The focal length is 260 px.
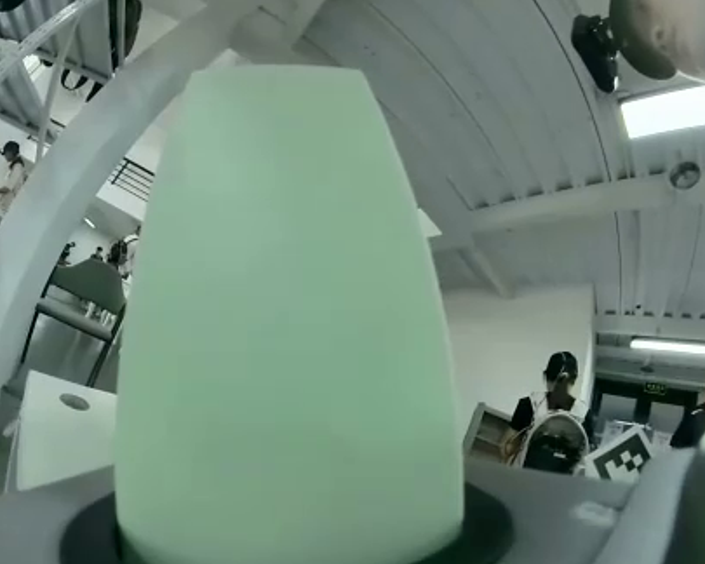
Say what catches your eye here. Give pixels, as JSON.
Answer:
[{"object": "panel", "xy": [284, 333]}]

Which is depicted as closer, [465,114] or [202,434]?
[202,434]

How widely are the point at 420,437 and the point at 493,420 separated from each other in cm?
248.9

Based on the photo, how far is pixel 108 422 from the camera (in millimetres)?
282

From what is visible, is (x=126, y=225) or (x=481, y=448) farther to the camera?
(x=126, y=225)

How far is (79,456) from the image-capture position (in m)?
0.168

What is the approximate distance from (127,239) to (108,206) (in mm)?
1905

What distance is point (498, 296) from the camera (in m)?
3.227

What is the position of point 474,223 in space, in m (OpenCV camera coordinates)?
(1.106, -0.533, 2.409)

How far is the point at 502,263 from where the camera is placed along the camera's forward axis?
9.604 ft

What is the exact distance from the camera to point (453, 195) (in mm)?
2314

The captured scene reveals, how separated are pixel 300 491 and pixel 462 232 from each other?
267.5cm

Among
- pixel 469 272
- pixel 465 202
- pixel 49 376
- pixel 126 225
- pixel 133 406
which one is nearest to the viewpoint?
pixel 133 406

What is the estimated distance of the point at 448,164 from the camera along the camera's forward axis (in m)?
2.138

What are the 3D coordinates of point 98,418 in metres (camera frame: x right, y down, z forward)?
(-0.423, 0.228, 0.272)

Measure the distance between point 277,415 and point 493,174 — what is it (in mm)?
2488

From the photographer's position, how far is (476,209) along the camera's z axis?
95.17 inches

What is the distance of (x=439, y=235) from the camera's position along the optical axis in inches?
101.83
